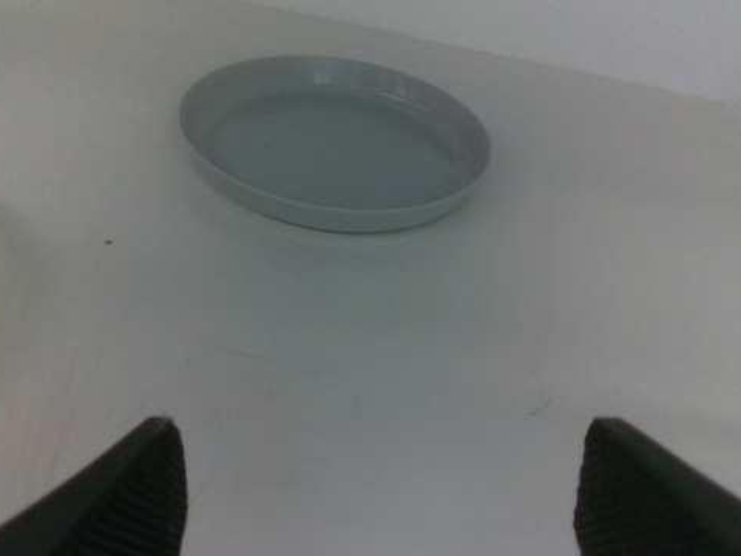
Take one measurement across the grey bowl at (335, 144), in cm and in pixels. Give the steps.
Actual size ≈ 17.9 cm
Edges: (183, 127), (487, 161)
Size in pixels = √((487 − 183)² + (161 − 127)²) = 306 px
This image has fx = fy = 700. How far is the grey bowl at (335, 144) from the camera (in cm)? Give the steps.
Distance = focal length × actual size / size in pixels = 700 × 17.9 / 306 = 40.9 cm
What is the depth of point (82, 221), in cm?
34.6
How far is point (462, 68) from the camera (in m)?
0.563
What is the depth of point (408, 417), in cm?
27.5
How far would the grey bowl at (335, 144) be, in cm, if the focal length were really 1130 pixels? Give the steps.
Distance = focal length × actual size / size in pixels = 1130 × 17.9 / 306 = 66.1 cm
